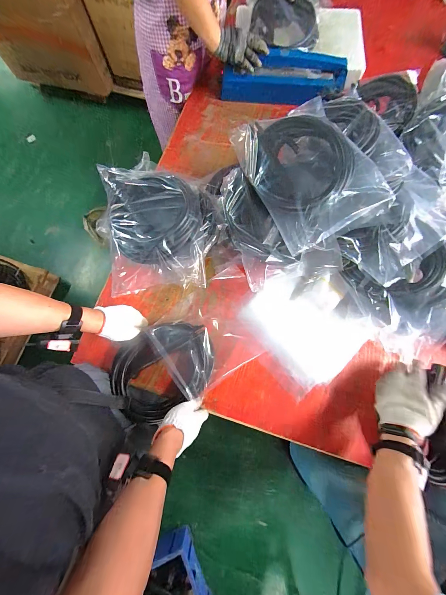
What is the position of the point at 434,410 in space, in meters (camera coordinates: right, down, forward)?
(0.410, 0.219, 0.477)

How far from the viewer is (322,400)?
0.606 m

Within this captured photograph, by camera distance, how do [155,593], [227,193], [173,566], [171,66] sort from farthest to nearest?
[173,566]
[155,593]
[171,66]
[227,193]

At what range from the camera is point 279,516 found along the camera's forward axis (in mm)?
1196

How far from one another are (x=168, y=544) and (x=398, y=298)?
4.451ft

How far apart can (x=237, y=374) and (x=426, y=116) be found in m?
0.813

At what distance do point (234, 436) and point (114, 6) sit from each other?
7.492ft

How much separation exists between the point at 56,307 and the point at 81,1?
5.690ft

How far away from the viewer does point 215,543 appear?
4.038 ft

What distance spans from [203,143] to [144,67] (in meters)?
0.317

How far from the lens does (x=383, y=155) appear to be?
59.4 cm

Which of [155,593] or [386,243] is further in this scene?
[155,593]

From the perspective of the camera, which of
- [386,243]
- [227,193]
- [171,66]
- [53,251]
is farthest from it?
[53,251]

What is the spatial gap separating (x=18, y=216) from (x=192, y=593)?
2251 mm

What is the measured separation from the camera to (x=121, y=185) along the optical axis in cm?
59.7

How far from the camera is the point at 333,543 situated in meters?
1.202

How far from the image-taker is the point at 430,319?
0.554 m

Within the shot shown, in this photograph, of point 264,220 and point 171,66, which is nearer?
point 264,220

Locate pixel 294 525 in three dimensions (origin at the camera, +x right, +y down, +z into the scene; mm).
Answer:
(372, 1191, 1285)

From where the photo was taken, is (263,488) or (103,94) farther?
(103,94)

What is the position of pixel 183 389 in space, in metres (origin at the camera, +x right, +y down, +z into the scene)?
(-0.091, 0.210, 0.564)

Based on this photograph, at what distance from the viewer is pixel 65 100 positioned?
173.1 centimetres

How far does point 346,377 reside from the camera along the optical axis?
626 millimetres
